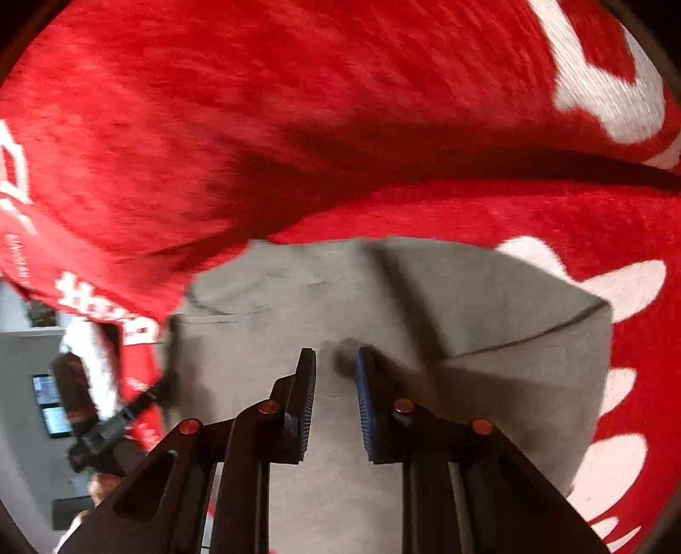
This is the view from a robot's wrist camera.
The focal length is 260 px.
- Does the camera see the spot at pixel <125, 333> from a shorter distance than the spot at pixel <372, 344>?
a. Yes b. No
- b
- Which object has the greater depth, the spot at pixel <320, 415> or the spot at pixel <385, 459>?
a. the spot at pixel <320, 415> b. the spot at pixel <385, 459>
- a
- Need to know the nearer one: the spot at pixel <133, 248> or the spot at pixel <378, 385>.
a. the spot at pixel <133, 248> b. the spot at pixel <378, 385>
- b
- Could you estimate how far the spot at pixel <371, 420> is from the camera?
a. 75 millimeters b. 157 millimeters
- a
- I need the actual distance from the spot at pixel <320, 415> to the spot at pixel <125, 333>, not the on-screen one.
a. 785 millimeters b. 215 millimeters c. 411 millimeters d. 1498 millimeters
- a
